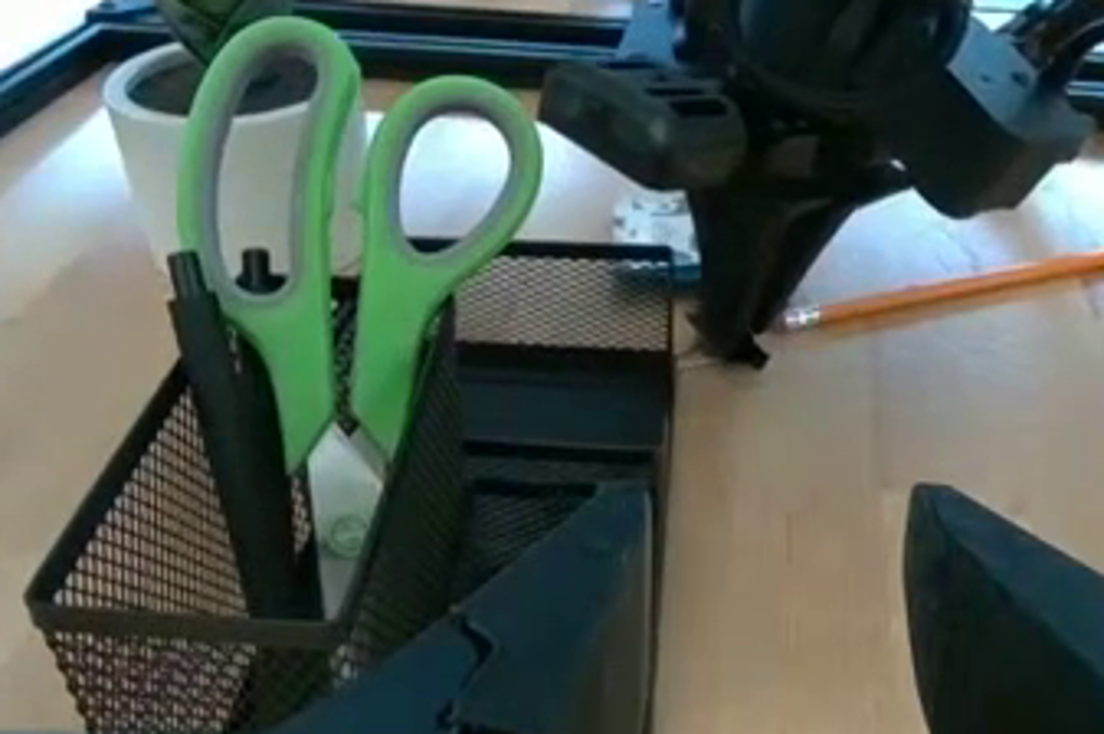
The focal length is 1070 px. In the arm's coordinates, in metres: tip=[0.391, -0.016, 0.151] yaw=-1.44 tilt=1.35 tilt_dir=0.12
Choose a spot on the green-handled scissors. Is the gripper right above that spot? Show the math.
Green-handled scissors: at (407, 276)
Going straight down, the gripper lands: below the image
Error right in the image ≈ -0.070 m
Error up in the image ≈ 0.125 m
Image right, in the arm's axes = (cos(yaw), sin(yaw)) = (cos(-1.44), sin(-1.44)) = (0.130, -0.991)
Image up, in the arm's axes = (-sin(yaw), cos(yaw)) = (0.991, 0.130)
Move = error right × image right + error up × image up = -0.070 × (0.130, -0.991) + 0.125 × (0.991, 0.130) = (0.115, 0.086) m
New position = tip + move = (0.391, -0.016) + (0.115, 0.086) = (0.506, 0.070) m
Length of the move = √(0.115² + 0.086²) = 0.144 m
Lined up (within 0.02 m)? 0.144 ≥ 0.02, so no
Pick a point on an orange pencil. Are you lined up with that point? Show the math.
Orange pencil: at (1079, 263)
Going straight down, the gripper lands: below the image
Error right in the image ≈ 0.170 m
Error up in the image ≈ 0.334 m
Image right, in the arm's axes = (cos(yaw), sin(yaw)) = (cos(-1.44), sin(-1.44)) = (0.130, -0.991)
Image up, in the arm's axes = (-sin(yaw), cos(yaw)) = (0.991, 0.130)
Move = error right × image right + error up × image up = 0.170 × (0.130, -0.991) + 0.334 × (0.991, 0.130) = (0.353, -0.125) m
New position = tip + move = (0.391, -0.016) + (0.353, -0.125) = (0.744, -0.141) m
Length of the move = √(0.353² + (-0.125)²) = 0.374 m
Lined up (within 0.02 m)? 0.374 ≥ 0.02, so no
